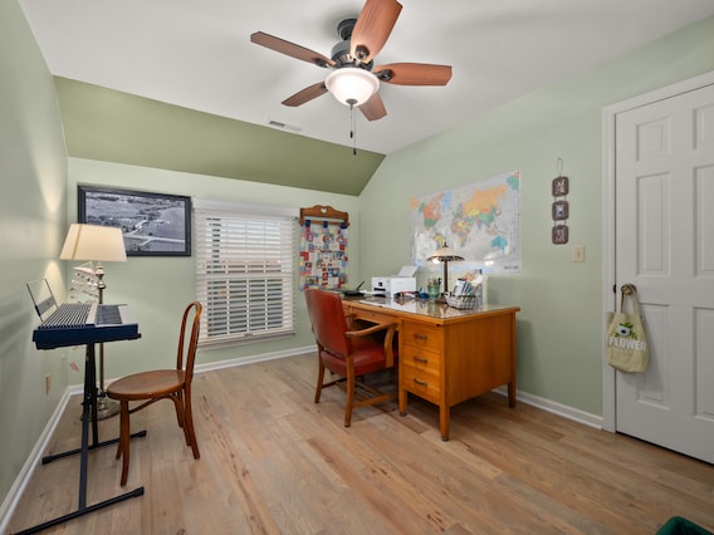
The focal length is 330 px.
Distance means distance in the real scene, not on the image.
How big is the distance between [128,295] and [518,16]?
3686mm

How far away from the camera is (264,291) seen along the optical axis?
12.6 feet

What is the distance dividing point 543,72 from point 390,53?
3.67ft

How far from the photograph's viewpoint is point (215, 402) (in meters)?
2.69

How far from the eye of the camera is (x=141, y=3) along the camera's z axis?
1.68m

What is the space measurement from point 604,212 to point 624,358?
937 mm

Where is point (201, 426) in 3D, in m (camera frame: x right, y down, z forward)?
(-1.08, 1.11, 2.30)

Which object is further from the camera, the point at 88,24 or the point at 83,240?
the point at 83,240

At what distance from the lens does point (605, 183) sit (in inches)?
84.2

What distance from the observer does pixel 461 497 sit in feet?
5.13

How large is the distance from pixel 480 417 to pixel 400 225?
219 cm

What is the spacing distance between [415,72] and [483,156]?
1333 mm

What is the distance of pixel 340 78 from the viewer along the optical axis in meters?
1.73

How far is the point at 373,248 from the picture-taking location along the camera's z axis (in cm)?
427

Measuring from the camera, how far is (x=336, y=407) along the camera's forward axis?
2.57 metres

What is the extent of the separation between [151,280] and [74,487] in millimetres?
1913

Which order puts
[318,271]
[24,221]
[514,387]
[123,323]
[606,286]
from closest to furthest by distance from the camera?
[123,323] < [24,221] < [606,286] < [514,387] < [318,271]

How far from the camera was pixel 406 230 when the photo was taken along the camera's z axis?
3737 millimetres

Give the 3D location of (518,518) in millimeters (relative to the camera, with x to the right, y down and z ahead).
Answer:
(713, 1106, 1434)

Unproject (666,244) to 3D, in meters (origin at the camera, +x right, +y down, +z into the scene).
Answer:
(1.83, -0.14, 1.91)

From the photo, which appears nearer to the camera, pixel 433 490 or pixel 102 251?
pixel 433 490

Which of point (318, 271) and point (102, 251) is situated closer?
point (102, 251)

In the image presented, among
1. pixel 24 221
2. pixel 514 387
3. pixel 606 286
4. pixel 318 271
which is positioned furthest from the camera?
pixel 318 271
